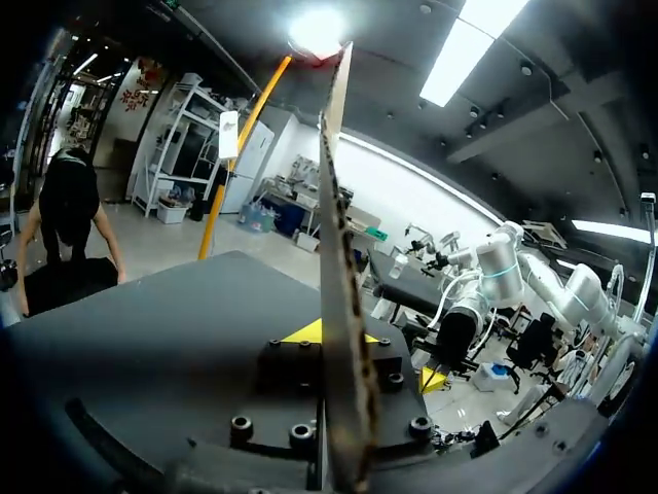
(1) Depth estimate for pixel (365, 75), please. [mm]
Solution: 2725 mm
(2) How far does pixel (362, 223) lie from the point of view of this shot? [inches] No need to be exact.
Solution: 180 in
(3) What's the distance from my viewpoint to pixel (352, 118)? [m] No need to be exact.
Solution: 4.30 m
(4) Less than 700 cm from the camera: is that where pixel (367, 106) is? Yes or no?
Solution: yes
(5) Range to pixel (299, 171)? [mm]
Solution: 4817 mm
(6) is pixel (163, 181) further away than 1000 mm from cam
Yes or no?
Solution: yes
